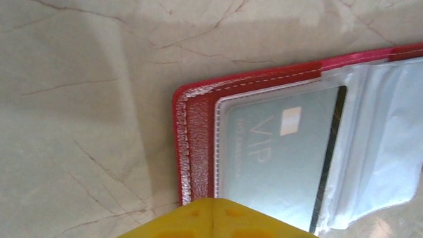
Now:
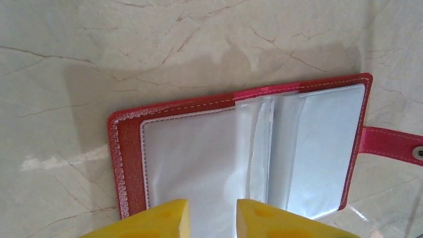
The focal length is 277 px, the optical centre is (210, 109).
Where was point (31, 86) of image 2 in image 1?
[40, 51]
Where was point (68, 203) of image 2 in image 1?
[87, 206]
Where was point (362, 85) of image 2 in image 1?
out of view
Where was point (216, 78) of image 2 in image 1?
[278, 52]
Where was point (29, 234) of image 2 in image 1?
out of view
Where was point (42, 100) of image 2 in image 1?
[55, 72]
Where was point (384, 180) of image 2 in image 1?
out of view
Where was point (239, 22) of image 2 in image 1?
out of view
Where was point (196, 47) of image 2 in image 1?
[259, 7]
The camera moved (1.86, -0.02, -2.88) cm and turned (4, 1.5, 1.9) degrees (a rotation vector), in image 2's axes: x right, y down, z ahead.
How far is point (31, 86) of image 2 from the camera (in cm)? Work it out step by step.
Same point in image 1: (40, 51)
Lens distortion: small
With the camera's turn undone = (40, 51) rotated by (-4, -1.5, -1.9) degrees = (30, 76)
Disparity in y = 76 - 86 = -10 px
Pixels from centre = 76 - 109 = -33 px
Depth = (focal length * move down - pixels from centre * move ahead) / disparity = (277 * (-0.02) - (-33) * (-2.88)) / (-10) = (-5.54 - 95.04) / (-10) = -100.58 / (-10) = 10.1 cm
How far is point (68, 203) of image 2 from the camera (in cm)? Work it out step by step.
Same point in image 1: (87, 206)
Lens distortion: small
With the camera's turn undone = (87, 206) rotated by (-4, -1.5, -1.9) degrees = (78, 234)
Disparity in y = 234 - 203 = 31 px
Pixels from centre = 234 - 109 = 125 px
Depth = (focal length * move down - pixels from centre * move ahead) / disparity = (277 * (-0.02) - 125 * (-2.88)) / 31 = (-5.54 - (-360)) / 31 = 354.46 / 31 = 11.4 cm
